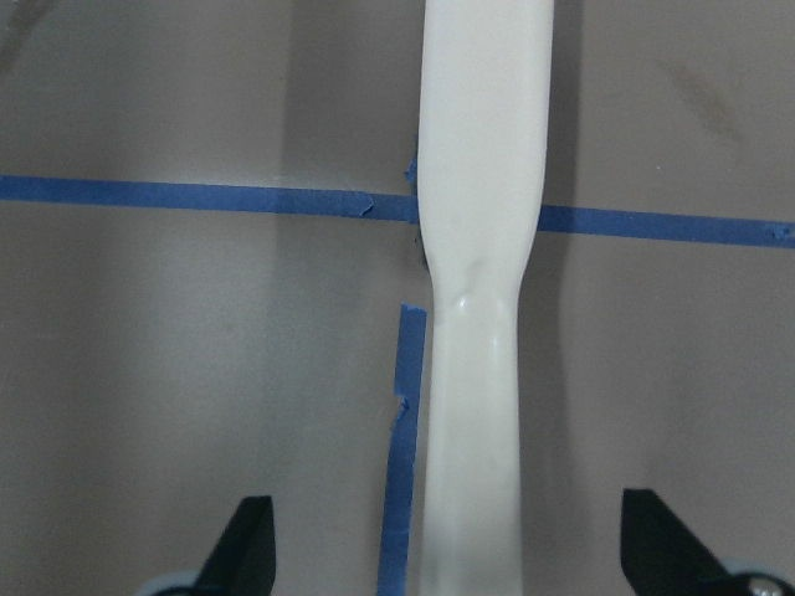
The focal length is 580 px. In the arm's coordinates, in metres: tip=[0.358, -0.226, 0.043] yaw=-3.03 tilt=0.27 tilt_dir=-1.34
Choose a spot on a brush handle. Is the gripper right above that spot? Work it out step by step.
Brush handle: pixel (485, 104)
Spot straight below the gripper: (442, 503)
Gap right in the image ~ 0.017 m
Gap up in the image ~ 0.114 m
Image right, in the arm's axes = (cos(yaw), sin(yaw)) = (cos(-3.03), sin(-3.03)) = (-0.994, -0.111)
Image up, in the arm's axes = (-sin(yaw), cos(yaw)) = (0.111, -0.994)
Move = gap right * image right + gap up * image up = 0.017 * (-0.994, -0.111) + 0.114 * (0.111, -0.994) = (-0.004, -0.115) m
Target = tip + move = (0.358, -0.226) + (-0.004, -0.115) = (0.354, -0.341) m
Length of the move = sqrt((-0.004)**2 + (-0.115)**2) = 0.115 m
Lined up (within 0.02 m)? 0.115 >= 0.02, so no
